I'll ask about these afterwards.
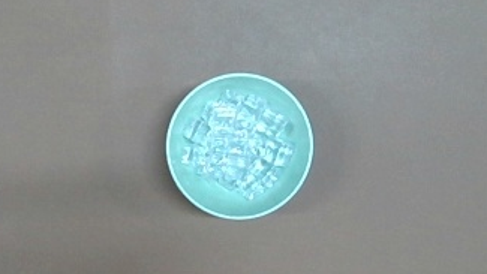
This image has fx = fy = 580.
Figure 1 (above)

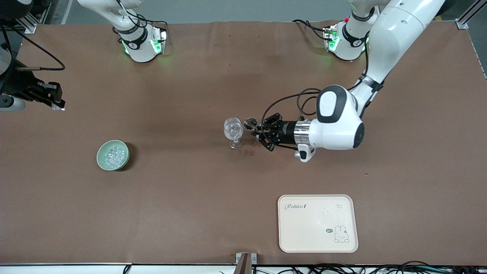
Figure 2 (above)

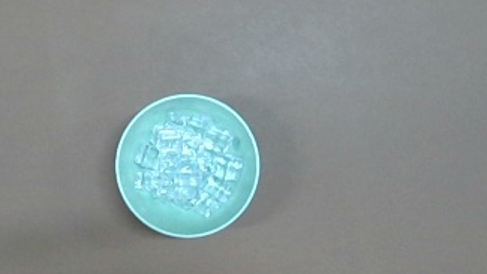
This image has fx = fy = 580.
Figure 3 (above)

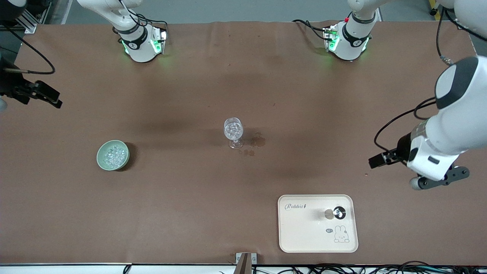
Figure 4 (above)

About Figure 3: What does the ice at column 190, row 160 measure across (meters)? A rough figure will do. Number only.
0.10
